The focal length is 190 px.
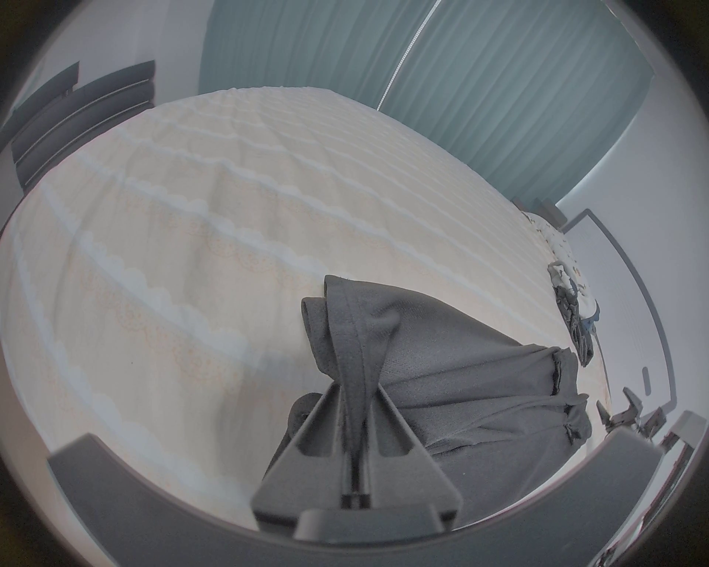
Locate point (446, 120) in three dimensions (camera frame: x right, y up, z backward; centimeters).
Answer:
(65.1, 114.9, -100.5)

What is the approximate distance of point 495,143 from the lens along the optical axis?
3.353 feet

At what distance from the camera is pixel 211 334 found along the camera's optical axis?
9.4 centimetres

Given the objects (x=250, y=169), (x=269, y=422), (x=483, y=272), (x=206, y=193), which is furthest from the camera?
(x=483, y=272)

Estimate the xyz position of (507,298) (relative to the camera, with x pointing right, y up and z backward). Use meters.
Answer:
(0.255, -0.026, -0.264)

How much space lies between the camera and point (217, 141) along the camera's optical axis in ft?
0.631

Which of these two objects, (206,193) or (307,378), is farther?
(206,193)

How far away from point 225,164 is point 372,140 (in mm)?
366

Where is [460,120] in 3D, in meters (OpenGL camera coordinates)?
(0.751, 1.149, -0.979)

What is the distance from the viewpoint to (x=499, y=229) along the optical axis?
0.452 metres

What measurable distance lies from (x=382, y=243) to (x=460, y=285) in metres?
0.114

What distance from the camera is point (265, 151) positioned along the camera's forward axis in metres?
0.211

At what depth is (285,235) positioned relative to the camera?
0.510 ft

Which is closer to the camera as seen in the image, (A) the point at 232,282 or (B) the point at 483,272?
(A) the point at 232,282

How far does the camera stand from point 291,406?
9.4cm

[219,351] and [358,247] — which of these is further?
[358,247]

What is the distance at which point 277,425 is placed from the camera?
8.4cm

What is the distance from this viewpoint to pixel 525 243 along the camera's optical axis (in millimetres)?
552

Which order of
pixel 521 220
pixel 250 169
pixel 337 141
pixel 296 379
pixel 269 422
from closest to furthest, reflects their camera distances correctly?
pixel 269 422 → pixel 296 379 → pixel 250 169 → pixel 337 141 → pixel 521 220

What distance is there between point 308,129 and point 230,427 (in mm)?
444

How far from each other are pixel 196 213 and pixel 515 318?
422 millimetres

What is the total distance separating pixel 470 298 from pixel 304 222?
8.30 inches

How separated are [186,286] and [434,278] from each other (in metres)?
0.225
